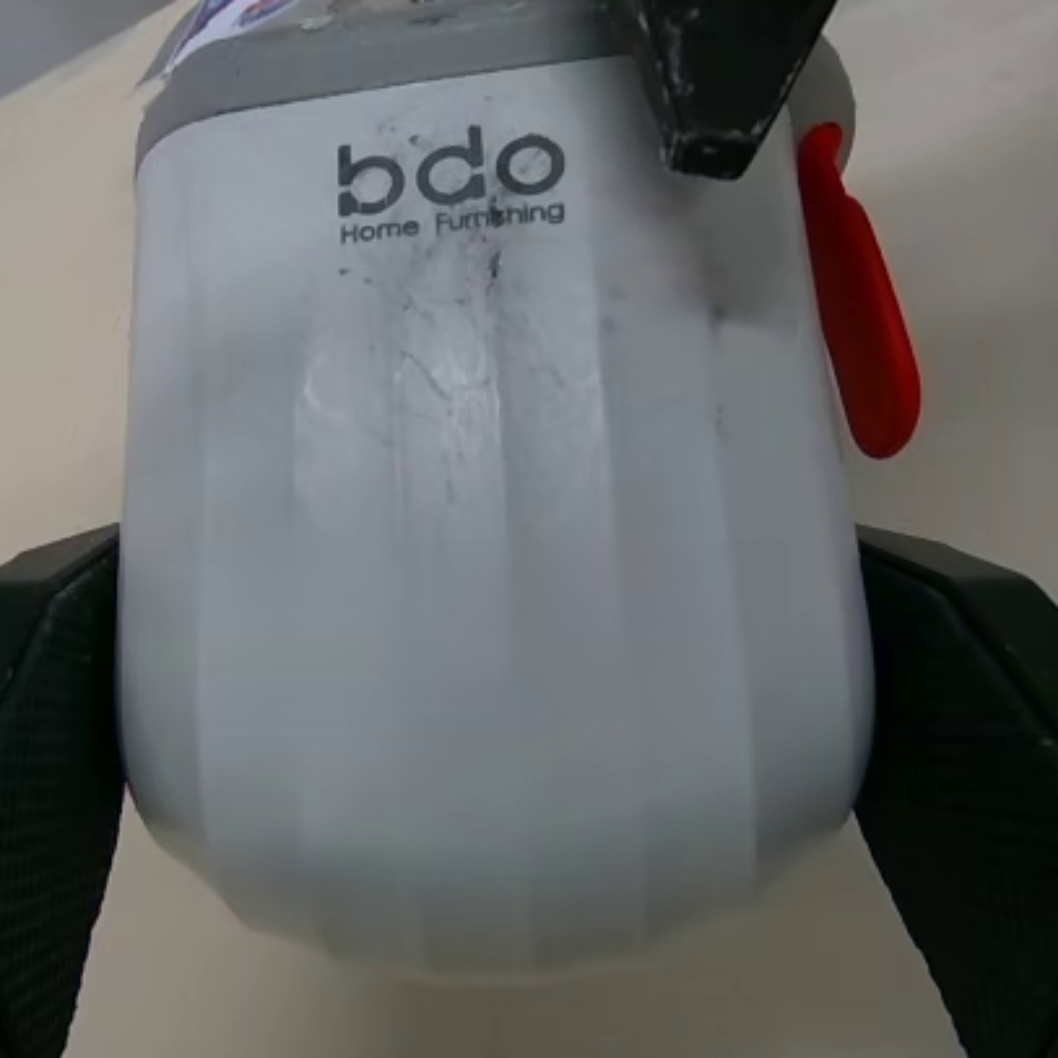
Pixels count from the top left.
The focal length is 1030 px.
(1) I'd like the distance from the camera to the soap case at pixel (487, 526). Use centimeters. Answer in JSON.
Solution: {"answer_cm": 7.4}
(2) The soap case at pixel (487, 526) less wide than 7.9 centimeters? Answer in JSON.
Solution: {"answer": true}
